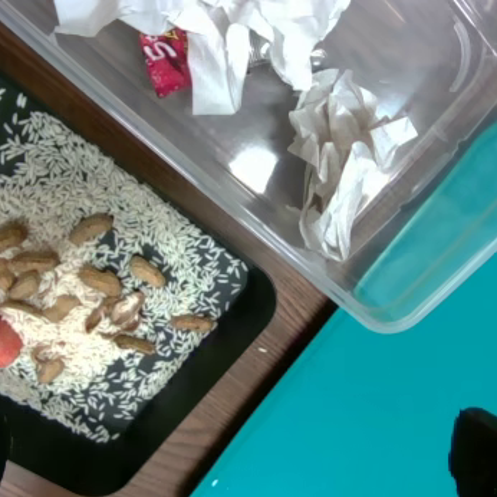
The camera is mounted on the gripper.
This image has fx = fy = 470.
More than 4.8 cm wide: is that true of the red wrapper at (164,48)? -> No
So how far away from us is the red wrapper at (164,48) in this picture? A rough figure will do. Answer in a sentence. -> From the viewpoint of this photo, the red wrapper at (164,48) is 22 cm away.
